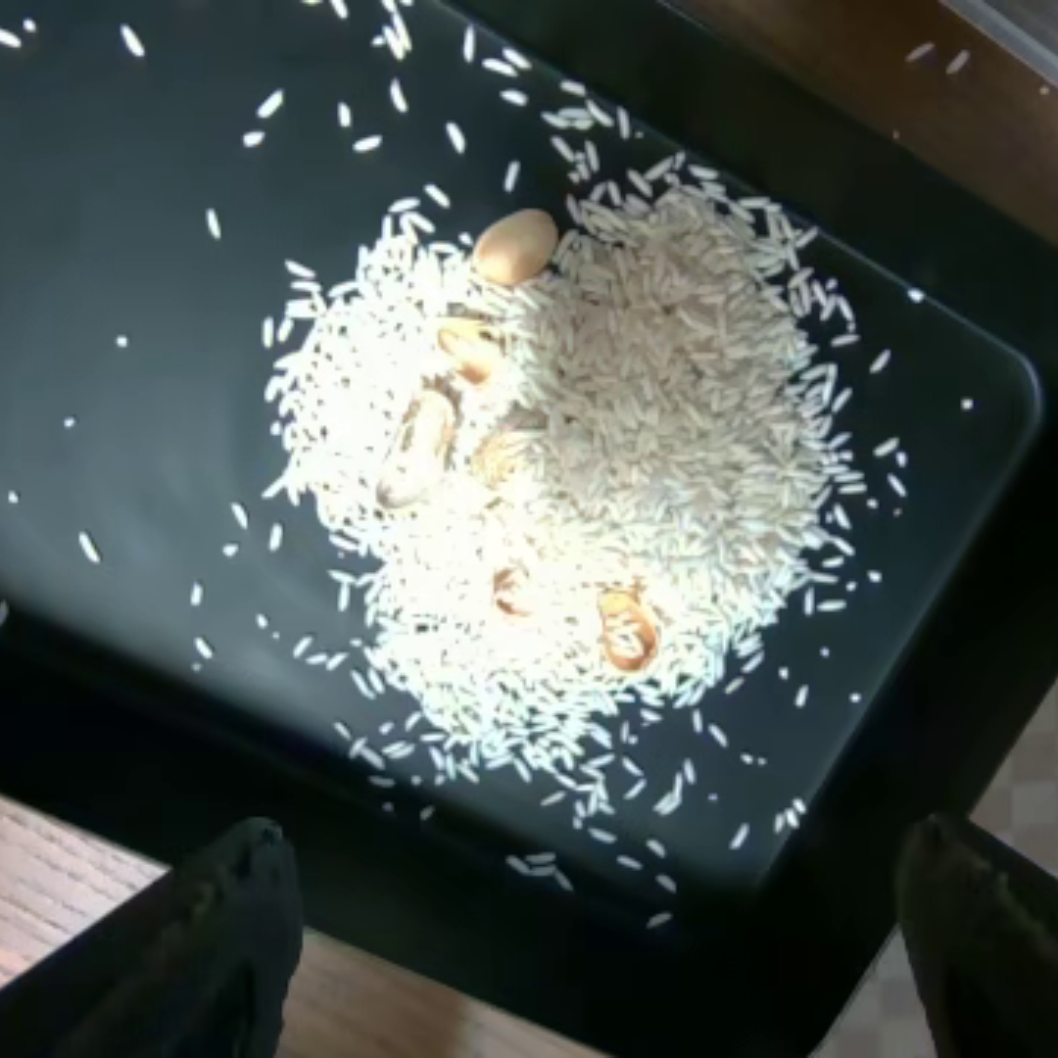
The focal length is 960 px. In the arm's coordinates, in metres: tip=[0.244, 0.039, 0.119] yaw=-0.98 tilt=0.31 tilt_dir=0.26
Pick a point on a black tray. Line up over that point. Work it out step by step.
Black tray: at (33, 248)
Where the gripper would land: (531, 588)
Error right in the image: about -0.105 m
Error up in the image: about 0.074 m
Image right, in the arm's axes = (cos(yaw), sin(yaw)) = (cos(-0.98), sin(-0.98)) = (0.557, -0.830)
Image up, in the arm's axes = (-sin(yaw), cos(yaw)) = (0.830, 0.557)
Move = error right * image right + error up * image up = -0.105 * (0.557, -0.830) + 0.074 * (0.830, 0.557) = (0.003, 0.128) m
Goal = tip + move = (0.244, 0.039) + (0.003, 0.128) = (0.247, 0.167) m
Distance to move = sqrt(0.003^2 + 0.128^2) = 0.128 m
Already lined up (within 0.02 m)? 0.128 >= 0.02, so no
